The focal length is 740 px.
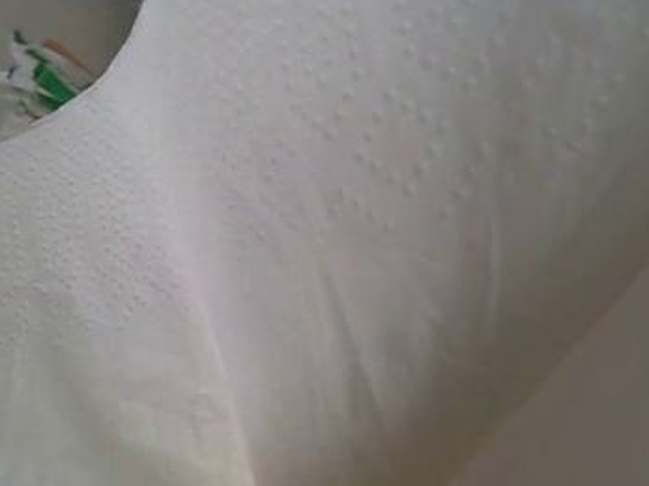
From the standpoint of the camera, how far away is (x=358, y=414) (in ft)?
0.242

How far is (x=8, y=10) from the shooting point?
2.856 feet

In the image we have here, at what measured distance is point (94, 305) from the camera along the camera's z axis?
10.9cm

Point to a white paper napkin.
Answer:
[317,271]

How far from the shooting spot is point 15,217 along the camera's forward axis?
116 mm

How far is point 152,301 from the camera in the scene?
107 mm

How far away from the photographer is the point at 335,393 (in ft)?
0.245

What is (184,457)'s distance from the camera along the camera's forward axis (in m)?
0.102

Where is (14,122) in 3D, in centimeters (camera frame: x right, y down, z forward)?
(-25.1, -9.7, 59.5)

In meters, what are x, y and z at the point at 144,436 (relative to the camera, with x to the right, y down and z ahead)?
(-0.026, 0.028, 0.103)

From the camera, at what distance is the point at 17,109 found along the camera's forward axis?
0.593m
